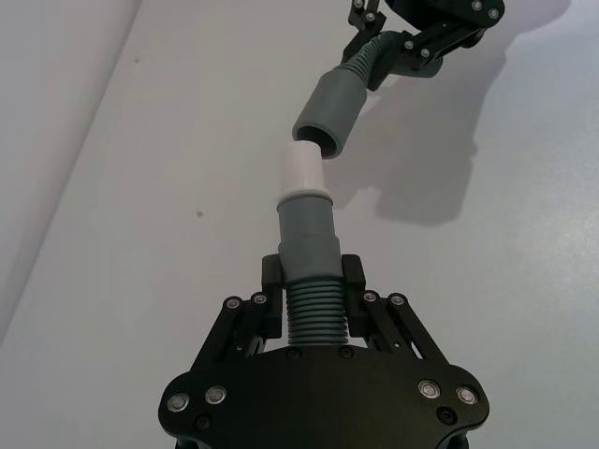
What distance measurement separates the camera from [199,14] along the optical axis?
0.42 m

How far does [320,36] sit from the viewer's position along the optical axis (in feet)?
1.12

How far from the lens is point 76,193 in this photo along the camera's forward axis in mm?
375

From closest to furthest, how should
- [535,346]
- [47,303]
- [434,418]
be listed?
1. [434,418]
2. [535,346]
3. [47,303]

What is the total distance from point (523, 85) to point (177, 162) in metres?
0.29

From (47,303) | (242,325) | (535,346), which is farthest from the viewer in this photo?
(47,303)

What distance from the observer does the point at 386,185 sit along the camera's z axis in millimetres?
268

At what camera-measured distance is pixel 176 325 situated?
0.27 m

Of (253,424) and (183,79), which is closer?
(253,424)

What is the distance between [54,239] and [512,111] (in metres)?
0.40

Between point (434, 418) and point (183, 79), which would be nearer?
point (434, 418)

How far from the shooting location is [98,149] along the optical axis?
0.40m

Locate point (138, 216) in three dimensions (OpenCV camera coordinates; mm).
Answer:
(-146, -9, 335)

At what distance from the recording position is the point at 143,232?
324 mm

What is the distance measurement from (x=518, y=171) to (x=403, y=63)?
115 mm

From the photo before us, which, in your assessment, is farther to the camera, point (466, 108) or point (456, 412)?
point (466, 108)

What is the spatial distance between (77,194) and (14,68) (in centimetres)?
13.6

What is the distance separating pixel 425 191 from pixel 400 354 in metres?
0.17

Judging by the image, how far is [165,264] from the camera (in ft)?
0.99

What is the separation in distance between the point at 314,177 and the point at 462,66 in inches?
7.73

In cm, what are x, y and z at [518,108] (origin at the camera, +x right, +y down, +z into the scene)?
(15.3, -8.3, 25.5)

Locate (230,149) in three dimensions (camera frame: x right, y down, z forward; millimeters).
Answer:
(-62, -70, 336)

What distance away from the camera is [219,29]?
397mm
